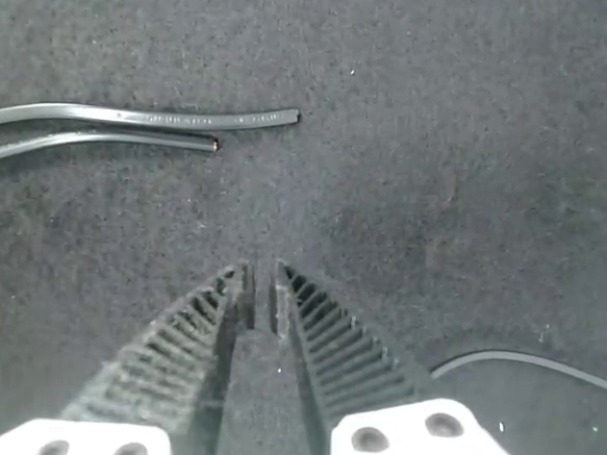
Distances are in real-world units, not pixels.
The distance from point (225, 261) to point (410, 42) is 0.10 m.
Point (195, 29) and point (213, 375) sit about 0.11 m from each other.
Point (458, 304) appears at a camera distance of 0.16 m.
